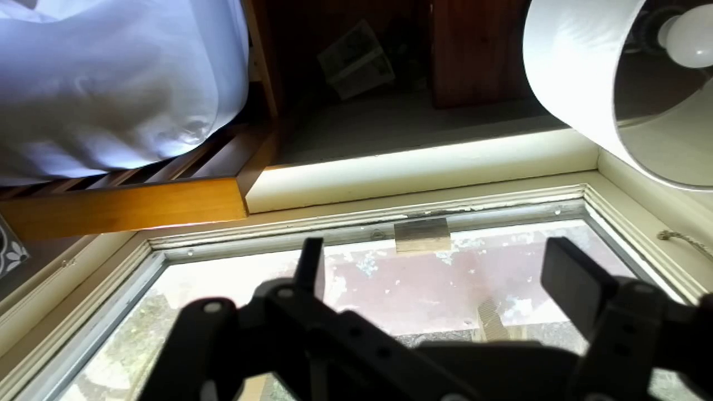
what depth is the point at (123, 286) at
710 mm

what depth is the point at (341, 77) at
1312 mm

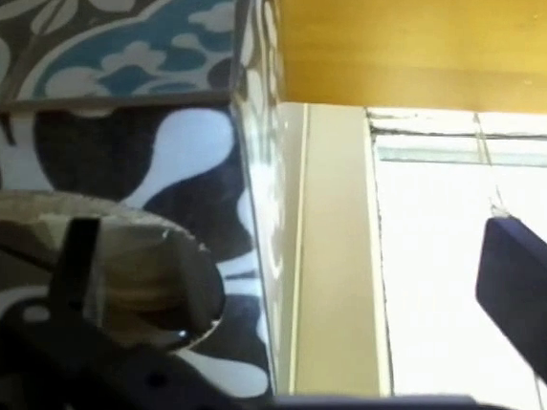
what depth is the point at (361, 168) at
440 mm

what depth is the point at (458, 356) at
471 mm

